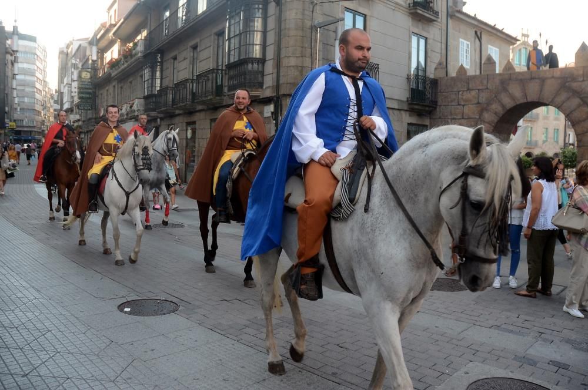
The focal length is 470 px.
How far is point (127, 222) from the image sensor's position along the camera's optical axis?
1307cm

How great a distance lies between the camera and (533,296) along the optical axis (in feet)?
22.7

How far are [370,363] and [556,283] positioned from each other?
500 centimetres

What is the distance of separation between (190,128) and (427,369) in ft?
79.8

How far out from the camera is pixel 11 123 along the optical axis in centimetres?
7800

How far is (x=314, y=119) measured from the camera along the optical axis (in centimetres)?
350

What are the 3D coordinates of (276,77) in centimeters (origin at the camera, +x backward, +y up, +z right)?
(-1870, 464, -69)

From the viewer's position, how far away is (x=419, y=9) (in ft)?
70.7

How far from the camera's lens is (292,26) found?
59.6ft

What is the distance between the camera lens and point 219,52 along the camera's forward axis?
2380cm

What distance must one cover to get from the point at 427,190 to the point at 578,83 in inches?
643

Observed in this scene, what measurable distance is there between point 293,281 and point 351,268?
1.64ft

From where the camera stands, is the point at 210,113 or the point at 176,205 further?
the point at 210,113

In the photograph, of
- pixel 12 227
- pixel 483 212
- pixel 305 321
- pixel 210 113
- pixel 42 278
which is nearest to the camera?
pixel 483 212

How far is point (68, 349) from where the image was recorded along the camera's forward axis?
4.38 meters

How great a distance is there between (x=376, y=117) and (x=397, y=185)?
0.76m

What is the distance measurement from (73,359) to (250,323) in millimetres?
1850

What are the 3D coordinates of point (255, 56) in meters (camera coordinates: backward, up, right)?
(-19.84, 5.83, -1.62)

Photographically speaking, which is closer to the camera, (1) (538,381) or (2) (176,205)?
(1) (538,381)

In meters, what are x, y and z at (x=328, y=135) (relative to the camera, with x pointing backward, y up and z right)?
(-3.53, 0.45, 0.26)

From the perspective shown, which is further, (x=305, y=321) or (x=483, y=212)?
(x=305, y=321)

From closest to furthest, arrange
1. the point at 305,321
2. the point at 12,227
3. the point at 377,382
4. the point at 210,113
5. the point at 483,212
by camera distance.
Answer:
the point at 483,212 → the point at 377,382 → the point at 305,321 → the point at 12,227 → the point at 210,113

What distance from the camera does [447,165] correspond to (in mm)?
2641
